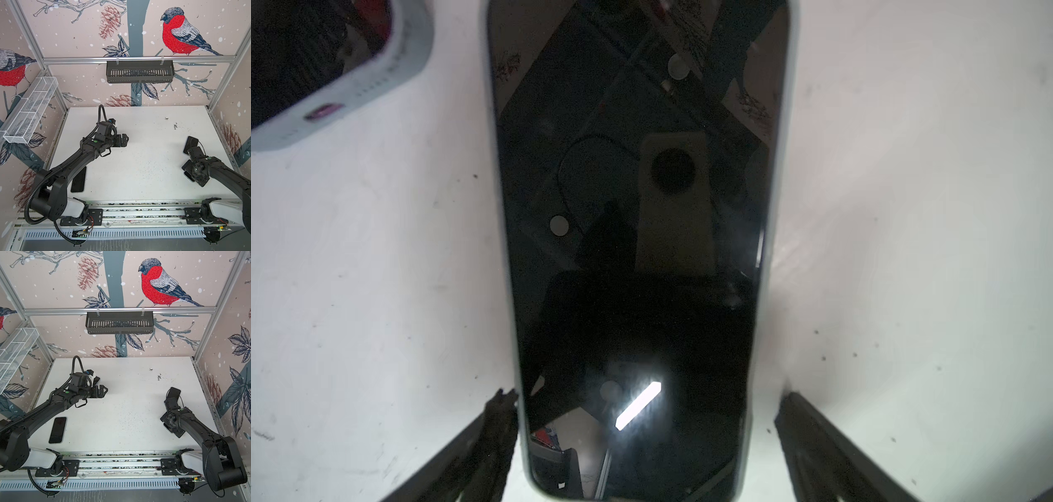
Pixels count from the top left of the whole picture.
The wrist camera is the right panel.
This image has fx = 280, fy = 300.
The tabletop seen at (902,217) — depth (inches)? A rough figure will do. About 3 inches.
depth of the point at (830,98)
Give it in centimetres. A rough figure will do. About 7 centimetres.
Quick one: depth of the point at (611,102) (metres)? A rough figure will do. About 0.07 metres.
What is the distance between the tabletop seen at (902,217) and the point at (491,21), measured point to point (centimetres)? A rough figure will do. About 12 centimetres.
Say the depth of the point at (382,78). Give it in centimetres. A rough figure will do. About 8 centimetres.
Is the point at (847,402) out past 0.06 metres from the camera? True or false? True.
